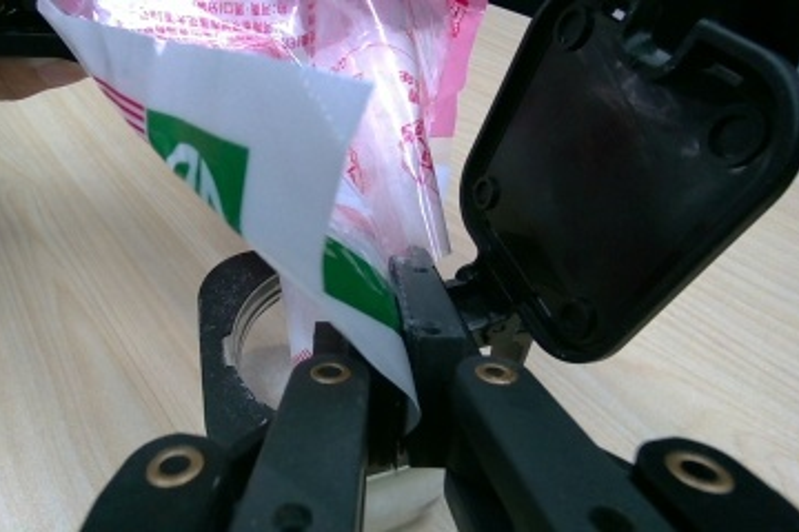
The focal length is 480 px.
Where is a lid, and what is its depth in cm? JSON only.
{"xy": [635, 156], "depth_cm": 9.8}
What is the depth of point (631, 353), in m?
0.227
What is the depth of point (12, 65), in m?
0.162
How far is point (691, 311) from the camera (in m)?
0.245
